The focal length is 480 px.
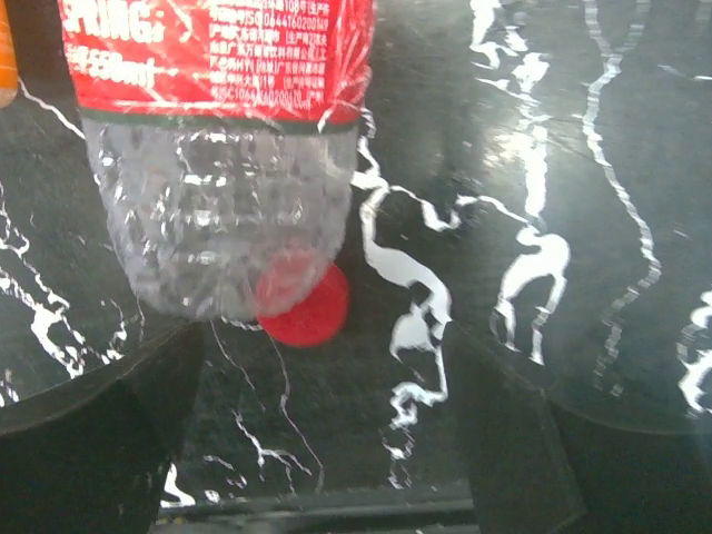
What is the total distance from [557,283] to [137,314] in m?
0.150

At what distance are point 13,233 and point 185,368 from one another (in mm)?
90

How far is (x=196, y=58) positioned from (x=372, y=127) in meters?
0.070

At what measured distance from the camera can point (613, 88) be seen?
13.8cm

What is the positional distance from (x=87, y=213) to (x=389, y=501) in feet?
0.570

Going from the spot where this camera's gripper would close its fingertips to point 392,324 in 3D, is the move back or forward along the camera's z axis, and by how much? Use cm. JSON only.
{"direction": "forward", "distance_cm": 2.6}

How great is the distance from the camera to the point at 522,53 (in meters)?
0.135

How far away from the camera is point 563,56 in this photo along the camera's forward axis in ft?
0.443

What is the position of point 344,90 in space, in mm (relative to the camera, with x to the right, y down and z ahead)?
(-2, -35, 95)

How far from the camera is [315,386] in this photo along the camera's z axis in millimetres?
188

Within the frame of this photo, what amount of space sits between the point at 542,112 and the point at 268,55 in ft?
0.292

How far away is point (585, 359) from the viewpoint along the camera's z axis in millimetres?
178

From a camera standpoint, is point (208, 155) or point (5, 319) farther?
point (5, 319)

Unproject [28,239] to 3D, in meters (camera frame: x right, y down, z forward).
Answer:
(-0.116, -0.010, 0.164)

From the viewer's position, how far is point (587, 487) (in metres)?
0.070

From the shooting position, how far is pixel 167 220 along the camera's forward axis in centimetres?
9.5

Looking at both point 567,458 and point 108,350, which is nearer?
point 567,458

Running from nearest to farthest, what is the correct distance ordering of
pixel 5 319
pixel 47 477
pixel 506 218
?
pixel 47 477 < pixel 506 218 < pixel 5 319

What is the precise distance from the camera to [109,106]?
87 mm

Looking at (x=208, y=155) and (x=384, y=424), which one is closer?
(x=208, y=155)

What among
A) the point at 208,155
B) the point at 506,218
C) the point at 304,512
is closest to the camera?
the point at 208,155

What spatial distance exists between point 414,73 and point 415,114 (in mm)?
11

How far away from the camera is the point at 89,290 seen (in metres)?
0.172

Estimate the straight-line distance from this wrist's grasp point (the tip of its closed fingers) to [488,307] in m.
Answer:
0.060

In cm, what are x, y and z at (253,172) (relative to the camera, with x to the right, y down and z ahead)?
(-2.0, -1.8, 9.4)

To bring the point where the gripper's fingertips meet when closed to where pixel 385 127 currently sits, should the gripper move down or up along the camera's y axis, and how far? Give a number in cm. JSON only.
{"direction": "up", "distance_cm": 6.2}

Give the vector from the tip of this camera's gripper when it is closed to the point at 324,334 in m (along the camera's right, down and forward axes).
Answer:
(0.000, 0.002, 0.013)
